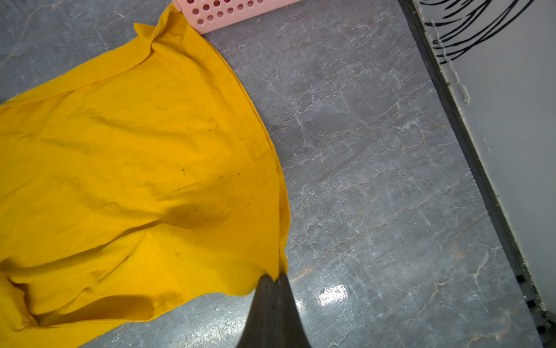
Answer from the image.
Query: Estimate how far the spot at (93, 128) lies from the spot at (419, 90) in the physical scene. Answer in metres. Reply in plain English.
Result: Around 0.459 m, point to point.
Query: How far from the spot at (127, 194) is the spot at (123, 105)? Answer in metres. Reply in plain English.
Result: roughly 0.118 m
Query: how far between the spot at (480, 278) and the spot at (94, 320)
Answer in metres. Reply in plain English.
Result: I'd say 0.478 m.
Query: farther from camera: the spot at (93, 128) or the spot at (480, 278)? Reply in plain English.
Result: The more distant is the spot at (93, 128).
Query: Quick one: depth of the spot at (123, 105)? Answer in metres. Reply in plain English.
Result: I'd estimate 0.277 m.
